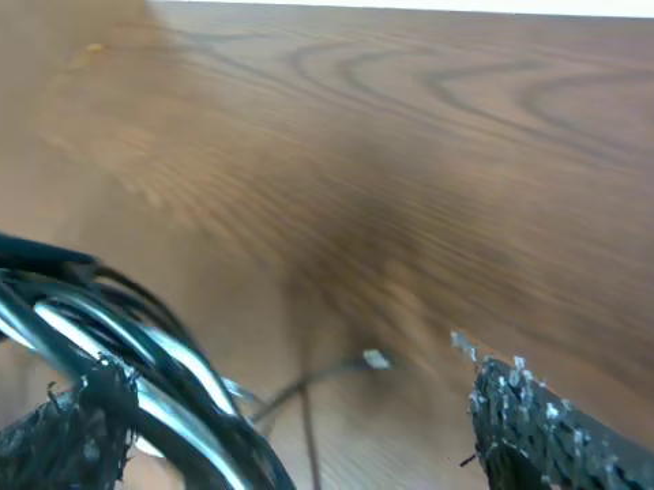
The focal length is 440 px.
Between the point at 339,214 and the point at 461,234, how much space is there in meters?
0.11

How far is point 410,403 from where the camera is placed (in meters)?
0.29

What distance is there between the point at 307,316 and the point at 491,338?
0.14 metres

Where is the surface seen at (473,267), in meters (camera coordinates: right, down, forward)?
(0.105, 0.016, 0.328)

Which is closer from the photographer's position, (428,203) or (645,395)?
(645,395)

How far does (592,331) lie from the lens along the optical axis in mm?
280

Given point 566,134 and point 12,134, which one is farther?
point 12,134

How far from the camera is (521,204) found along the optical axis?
340mm

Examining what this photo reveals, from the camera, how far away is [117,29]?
83.8cm

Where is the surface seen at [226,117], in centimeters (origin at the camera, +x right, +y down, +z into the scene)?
(-12.5, -15.8, 54.0)

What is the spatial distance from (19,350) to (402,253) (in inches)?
16.74

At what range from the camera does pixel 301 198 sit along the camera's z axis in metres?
0.42

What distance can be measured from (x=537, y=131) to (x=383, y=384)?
0.24m

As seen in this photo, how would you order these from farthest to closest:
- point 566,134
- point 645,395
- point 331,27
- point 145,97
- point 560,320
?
point 145,97 → point 331,27 → point 566,134 → point 560,320 → point 645,395

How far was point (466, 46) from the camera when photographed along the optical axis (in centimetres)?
44.8

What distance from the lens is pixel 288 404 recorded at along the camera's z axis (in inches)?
12.70

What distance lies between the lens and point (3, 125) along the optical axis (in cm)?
76.1

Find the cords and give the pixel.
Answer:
(120, 339)
